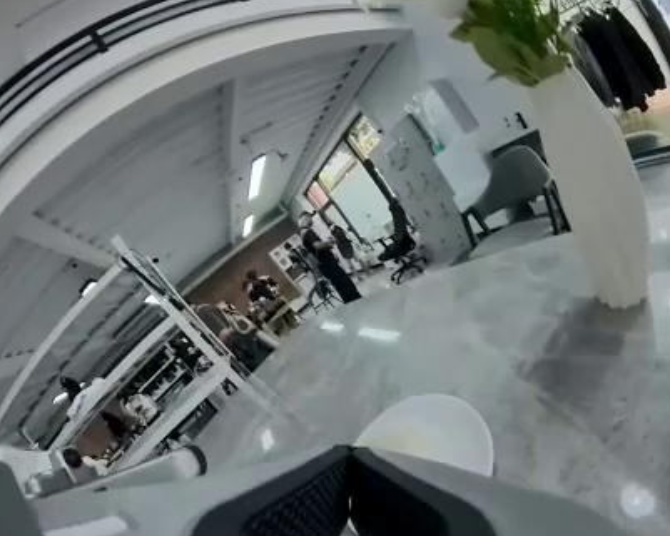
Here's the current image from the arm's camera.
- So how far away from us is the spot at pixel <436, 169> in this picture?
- 9.2 feet
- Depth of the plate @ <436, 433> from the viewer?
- 0.6 feet
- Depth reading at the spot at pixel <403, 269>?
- 12.9 feet
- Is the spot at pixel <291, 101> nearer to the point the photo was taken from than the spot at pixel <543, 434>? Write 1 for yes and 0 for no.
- 0
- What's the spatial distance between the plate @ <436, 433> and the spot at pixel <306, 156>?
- 18.0 feet
